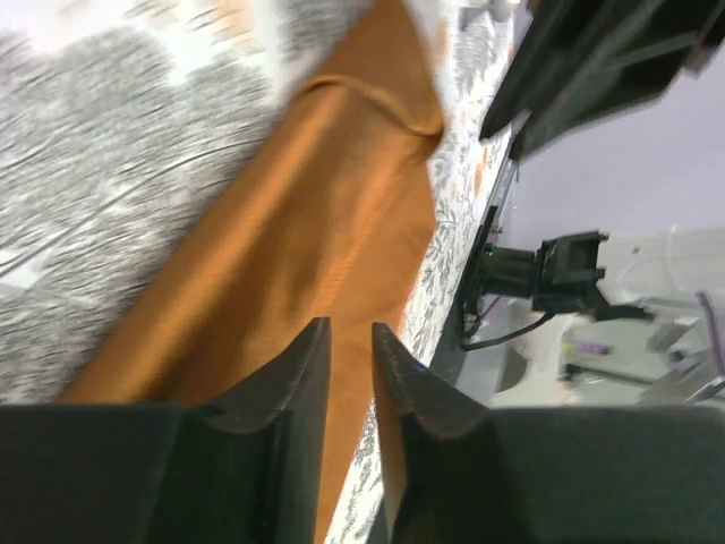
**What's the distance from my viewpoint to point (180, 43)? No need to be exact. Reply in plain English.**
0.12 m, roughly.

**Is point (201, 370) more than 0.06 m from where the picture was taken? Write 1 for yes and 0 for no.**
1

**Point (399, 303) and point (715, 305): which of them is farther from the lens? Reply in plain English.**
I'd go with point (715, 305).

**What's the camera depth reading for point (301, 150)? No need to be exact. Reply in plain English.**
Somewhere near 0.16 m.

**What is the true 3D distance from point (477, 251) to point (514, 354)? No need to be exact. Reply in plain English.**
Best guess: 0.78 m.

**What depth does the camera see point (514, 354) at? No need to be exact. Reply in plain English.**
Maybe 1.22 m.

